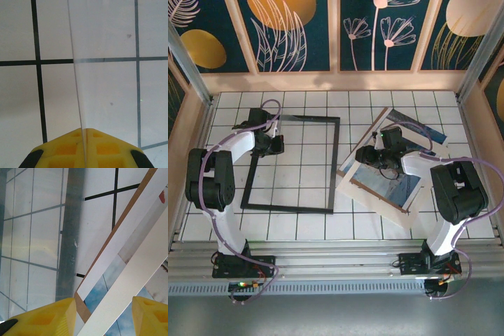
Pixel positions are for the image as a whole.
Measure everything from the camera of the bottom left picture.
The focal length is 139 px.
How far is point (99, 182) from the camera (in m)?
0.16
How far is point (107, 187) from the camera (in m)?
0.16
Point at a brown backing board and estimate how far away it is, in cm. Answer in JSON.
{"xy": [128, 210], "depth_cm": 13.8}
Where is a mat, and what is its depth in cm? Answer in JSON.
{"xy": [146, 255], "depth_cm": 12.6}
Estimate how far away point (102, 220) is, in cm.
16.1
